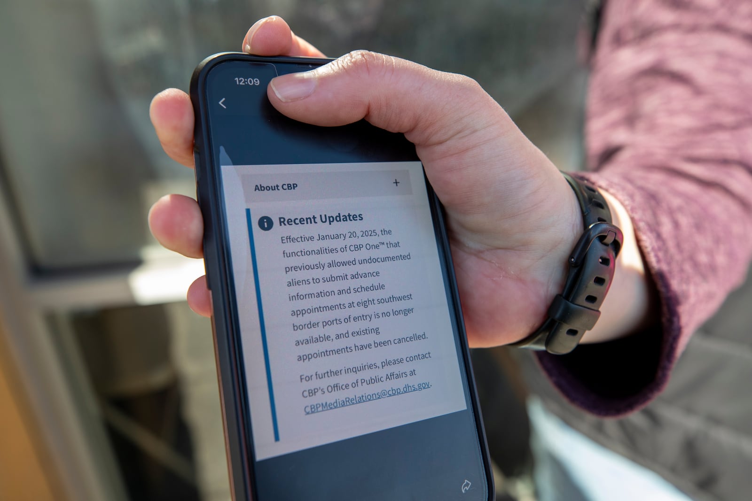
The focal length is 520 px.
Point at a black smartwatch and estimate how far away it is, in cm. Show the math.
Location: (581, 275)
Edge pixels: (558, 354), (605, 199)
Span in the image = √((605 - 558)² + (354 - 199)²) = 162 px
Physical span ≈ 5.5 cm
Depth = focal length × physical span / span in the image = 520 × 5.5 / 162 = 17.7 cm
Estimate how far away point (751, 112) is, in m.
0.224
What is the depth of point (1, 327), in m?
0.242
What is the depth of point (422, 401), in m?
0.161
